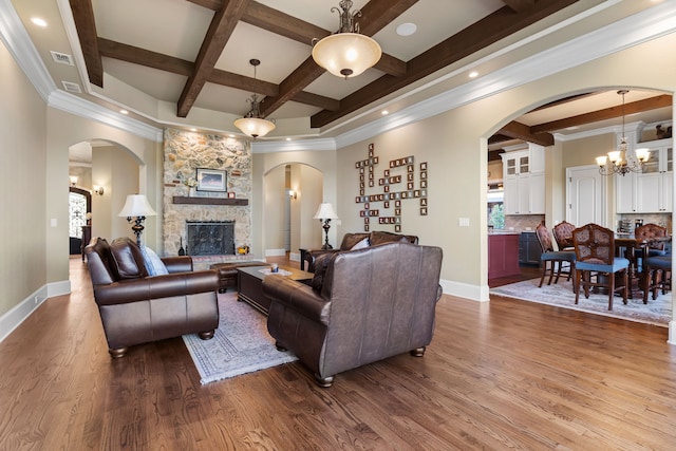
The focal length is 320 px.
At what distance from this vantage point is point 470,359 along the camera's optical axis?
255 cm

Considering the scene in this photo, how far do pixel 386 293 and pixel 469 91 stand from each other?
369 centimetres

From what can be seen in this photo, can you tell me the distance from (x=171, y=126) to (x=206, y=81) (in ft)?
7.29

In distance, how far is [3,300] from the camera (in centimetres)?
312

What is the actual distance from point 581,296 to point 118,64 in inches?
299

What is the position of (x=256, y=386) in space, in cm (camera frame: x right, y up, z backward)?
(-54, -107, -213)

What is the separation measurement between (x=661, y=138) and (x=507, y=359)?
268 inches

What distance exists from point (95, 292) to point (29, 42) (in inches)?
115

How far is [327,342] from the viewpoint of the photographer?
2020 millimetres

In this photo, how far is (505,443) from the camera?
1.58m

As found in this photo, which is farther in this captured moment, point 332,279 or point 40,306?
point 40,306

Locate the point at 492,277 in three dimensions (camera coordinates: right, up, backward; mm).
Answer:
(3027, -1012, -6262)

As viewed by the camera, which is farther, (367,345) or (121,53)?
(121,53)

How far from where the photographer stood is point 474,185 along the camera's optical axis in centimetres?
457

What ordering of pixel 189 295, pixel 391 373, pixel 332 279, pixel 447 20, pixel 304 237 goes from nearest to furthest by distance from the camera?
1. pixel 332 279
2. pixel 391 373
3. pixel 189 295
4. pixel 447 20
5. pixel 304 237

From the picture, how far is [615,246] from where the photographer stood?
4445 mm

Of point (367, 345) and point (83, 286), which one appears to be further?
point (83, 286)

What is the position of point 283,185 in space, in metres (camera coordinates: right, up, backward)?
(-1.76, 1.30, -10.36)

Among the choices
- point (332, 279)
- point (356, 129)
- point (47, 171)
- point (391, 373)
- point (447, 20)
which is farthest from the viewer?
point (356, 129)

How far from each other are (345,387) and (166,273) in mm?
2045

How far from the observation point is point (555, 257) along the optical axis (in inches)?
203

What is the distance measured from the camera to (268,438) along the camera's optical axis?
1607 millimetres

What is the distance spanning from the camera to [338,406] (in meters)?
1.90
